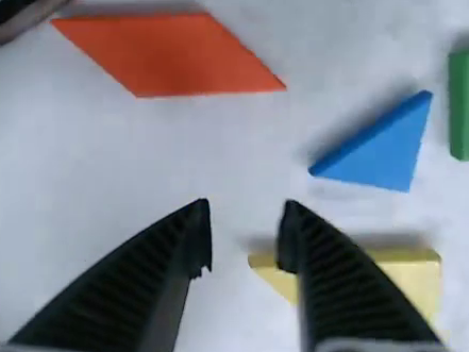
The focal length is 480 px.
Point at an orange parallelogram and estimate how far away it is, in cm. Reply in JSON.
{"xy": [160, 54], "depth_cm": 15.2}
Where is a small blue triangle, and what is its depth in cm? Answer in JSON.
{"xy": [379, 157], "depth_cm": 16.4}
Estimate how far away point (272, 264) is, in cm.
17.3
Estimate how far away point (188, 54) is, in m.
0.15
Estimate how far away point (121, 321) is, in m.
0.09
